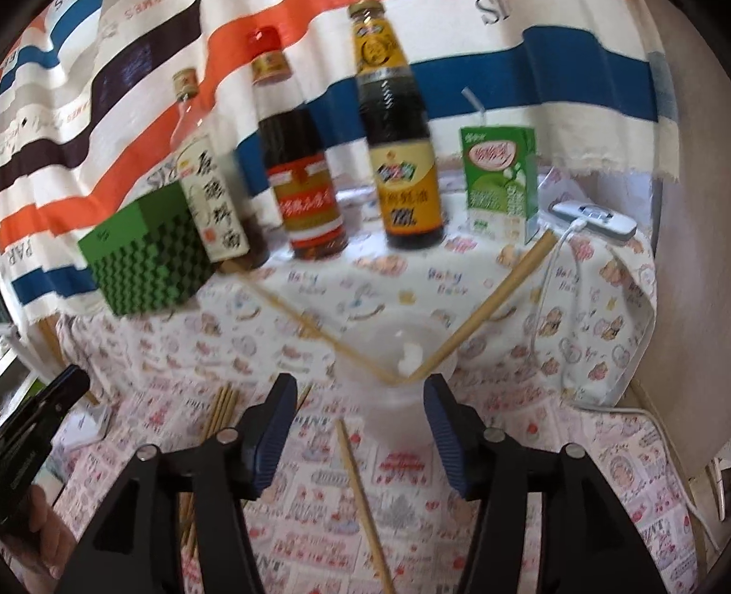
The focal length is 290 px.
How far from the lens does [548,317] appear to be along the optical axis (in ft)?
0.855

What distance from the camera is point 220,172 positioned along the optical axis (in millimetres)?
246

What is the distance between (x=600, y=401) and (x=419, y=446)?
0.293 m

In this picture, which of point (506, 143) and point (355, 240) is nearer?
point (506, 143)

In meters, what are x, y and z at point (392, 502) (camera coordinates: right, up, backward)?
(0.023, -0.169, -0.195)

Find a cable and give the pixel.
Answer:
(579, 223)

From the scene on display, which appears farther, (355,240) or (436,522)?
(355,240)

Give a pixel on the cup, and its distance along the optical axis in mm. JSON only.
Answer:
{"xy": [396, 411], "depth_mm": 194}

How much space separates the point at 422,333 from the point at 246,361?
0.735 ft

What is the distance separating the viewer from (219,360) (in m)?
0.346

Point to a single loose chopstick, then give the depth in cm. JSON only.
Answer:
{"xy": [363, 501], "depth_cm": 20.0}

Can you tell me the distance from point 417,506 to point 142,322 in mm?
417

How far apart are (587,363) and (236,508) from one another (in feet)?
1.288

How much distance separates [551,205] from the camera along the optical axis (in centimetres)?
26.7

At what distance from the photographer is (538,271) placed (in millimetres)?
236

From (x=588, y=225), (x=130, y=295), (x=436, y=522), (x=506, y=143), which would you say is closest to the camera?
(x=436, y=522)

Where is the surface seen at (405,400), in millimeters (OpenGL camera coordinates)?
(27, -70, -186)

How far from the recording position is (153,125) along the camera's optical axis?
0.258 meters

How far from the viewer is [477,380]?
0.960ft

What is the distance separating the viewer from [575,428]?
0.196 meters
